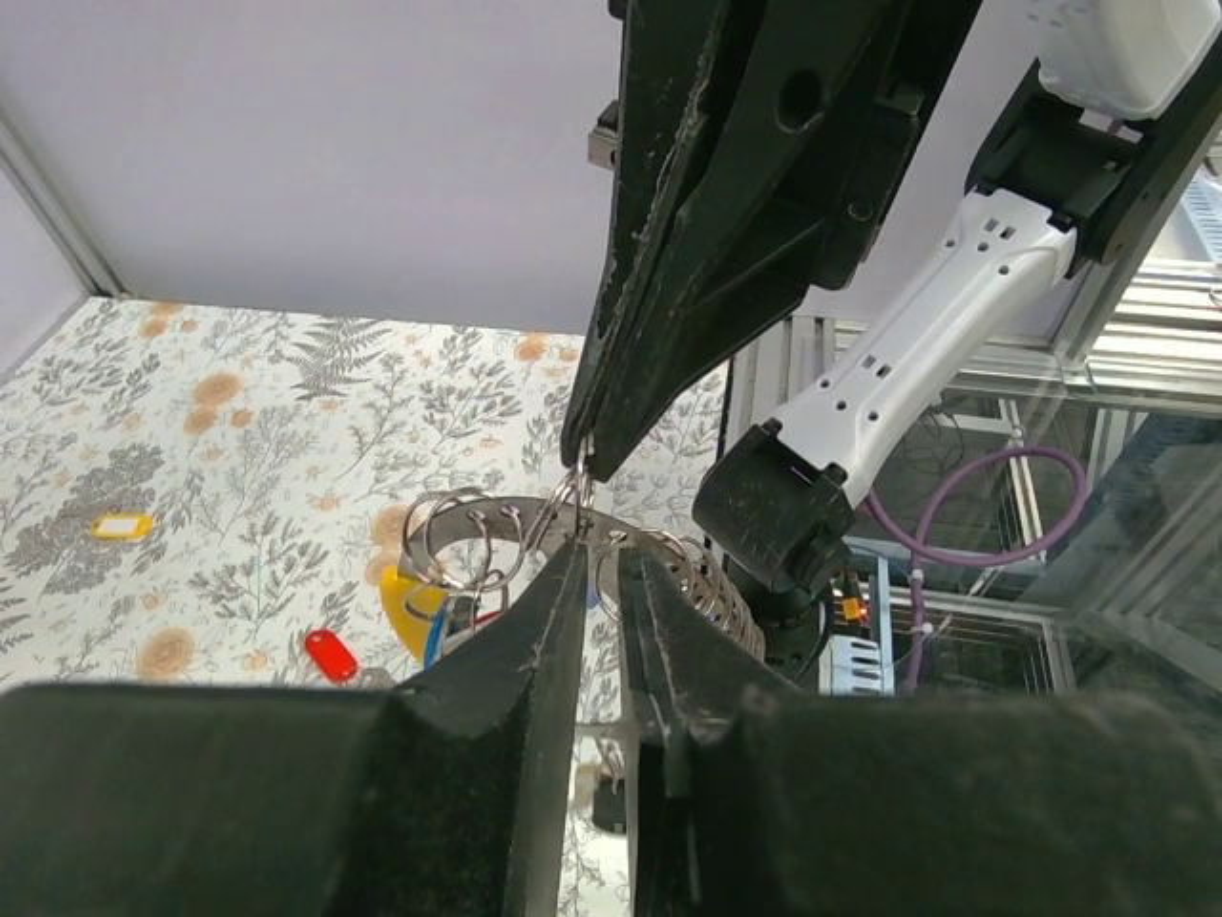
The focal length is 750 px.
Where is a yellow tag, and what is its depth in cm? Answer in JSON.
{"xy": [117, 526], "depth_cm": 60.0}
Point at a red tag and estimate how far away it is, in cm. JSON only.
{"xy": [325, 648], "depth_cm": 51.5}
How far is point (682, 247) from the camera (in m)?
0.139
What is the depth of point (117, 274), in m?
0.848
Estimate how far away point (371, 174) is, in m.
0.696
